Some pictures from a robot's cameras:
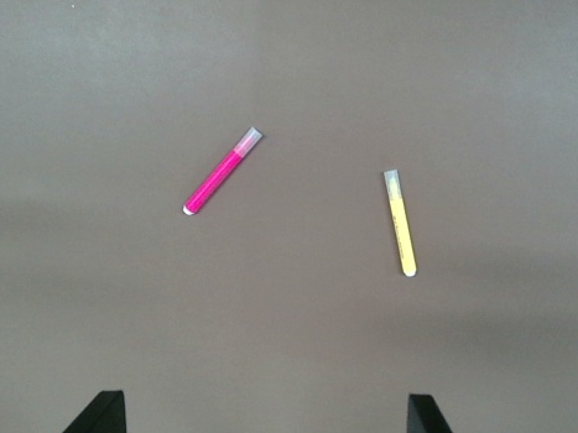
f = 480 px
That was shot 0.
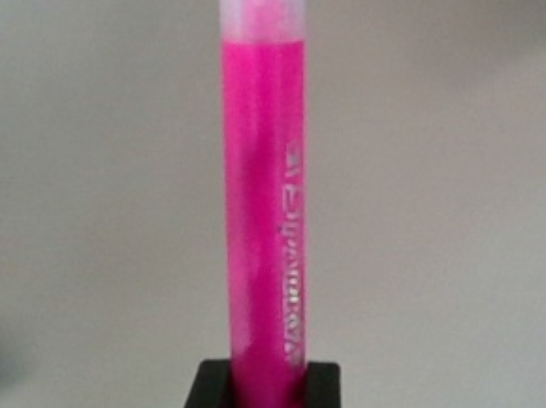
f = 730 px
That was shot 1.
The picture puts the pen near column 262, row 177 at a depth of 5.2 in.
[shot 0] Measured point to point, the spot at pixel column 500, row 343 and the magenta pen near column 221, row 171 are 16.3 in apart.
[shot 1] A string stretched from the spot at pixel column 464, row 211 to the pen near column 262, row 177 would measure 8.6 in.
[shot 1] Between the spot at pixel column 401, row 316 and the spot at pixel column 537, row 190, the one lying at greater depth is the spot at pixel column 401, row 316.
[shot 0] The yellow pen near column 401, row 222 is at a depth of 22.6 in.
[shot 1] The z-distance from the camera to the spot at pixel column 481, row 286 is 14.4 in.
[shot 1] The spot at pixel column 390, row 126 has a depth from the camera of 11.8 in.
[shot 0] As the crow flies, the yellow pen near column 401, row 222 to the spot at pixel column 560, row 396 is 12.6 in.
